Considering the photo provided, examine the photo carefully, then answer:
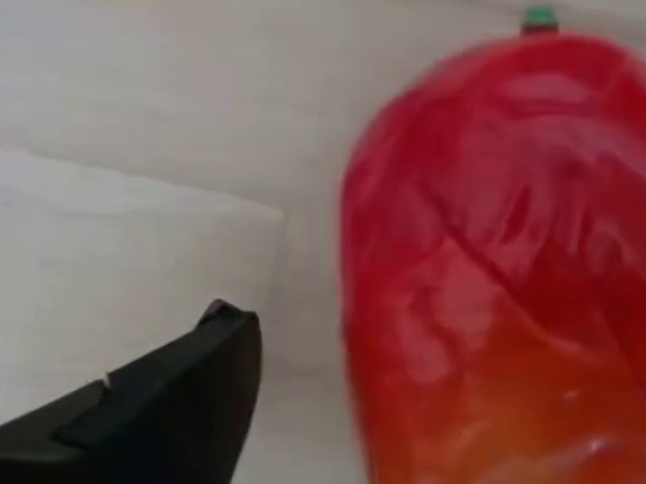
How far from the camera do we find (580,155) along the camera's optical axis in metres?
0.06

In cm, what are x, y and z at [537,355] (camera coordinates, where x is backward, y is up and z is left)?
(-6.2, -1.3, -2.4)

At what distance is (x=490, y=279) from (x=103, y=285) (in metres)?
0.08

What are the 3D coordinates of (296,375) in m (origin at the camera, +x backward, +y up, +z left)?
(-0.114, -0.025, 0.005)

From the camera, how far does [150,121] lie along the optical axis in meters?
0.11

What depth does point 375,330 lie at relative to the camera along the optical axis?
7.1 centimetres

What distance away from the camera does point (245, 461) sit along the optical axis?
11.9 centimetres

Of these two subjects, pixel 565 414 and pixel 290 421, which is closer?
pixel 565 414

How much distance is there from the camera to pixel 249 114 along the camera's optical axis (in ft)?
0.35

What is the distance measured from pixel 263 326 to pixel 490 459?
0.194 ft

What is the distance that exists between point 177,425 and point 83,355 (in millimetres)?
49

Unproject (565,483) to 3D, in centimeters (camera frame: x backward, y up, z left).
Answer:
(-6.0, -2.6, -2.6)

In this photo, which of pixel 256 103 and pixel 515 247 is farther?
pixel 256 103

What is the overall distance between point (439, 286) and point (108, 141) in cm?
7.2

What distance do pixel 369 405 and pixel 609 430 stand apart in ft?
0.09

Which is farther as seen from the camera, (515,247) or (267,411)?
(267,411)

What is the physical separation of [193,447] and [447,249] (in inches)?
1.77

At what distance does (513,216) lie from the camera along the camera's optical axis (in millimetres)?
65

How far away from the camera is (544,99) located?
0.219 ft

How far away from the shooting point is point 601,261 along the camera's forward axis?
0.204ft

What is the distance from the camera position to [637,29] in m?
0.09
